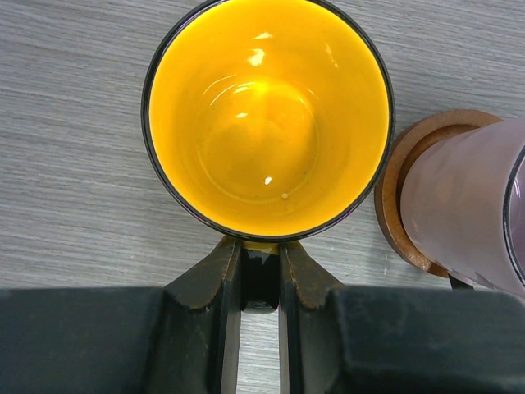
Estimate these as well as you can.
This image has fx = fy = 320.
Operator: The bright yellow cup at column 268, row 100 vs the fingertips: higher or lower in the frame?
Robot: higher
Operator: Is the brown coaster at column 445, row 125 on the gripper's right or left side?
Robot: right
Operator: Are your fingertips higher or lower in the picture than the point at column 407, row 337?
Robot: higher
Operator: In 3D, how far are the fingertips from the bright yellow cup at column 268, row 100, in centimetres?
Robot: 6.3 cm
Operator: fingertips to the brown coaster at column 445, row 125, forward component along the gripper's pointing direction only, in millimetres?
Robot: 81 mm
